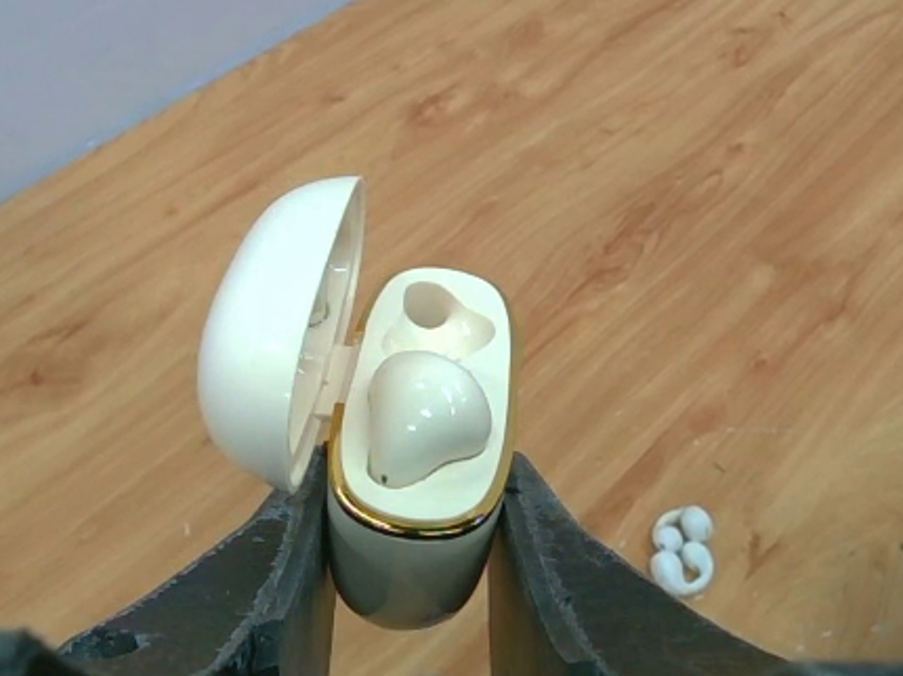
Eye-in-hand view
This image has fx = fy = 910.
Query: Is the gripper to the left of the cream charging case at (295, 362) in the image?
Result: No
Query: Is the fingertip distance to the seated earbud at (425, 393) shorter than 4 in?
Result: Yes
